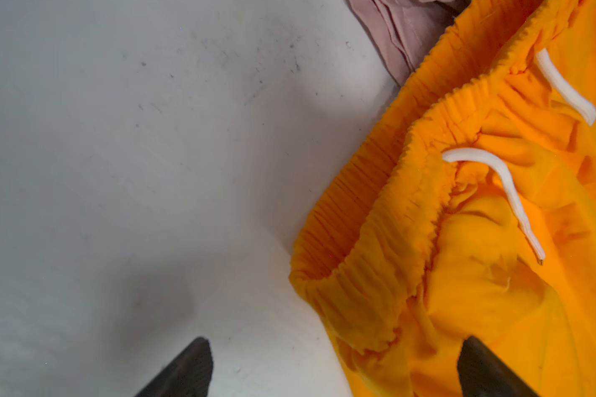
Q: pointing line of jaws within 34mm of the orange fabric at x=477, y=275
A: no
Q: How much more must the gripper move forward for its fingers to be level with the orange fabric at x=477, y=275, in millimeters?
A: 36
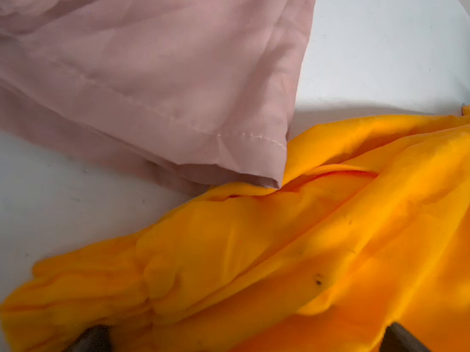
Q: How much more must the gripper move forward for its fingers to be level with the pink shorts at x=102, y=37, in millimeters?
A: 63
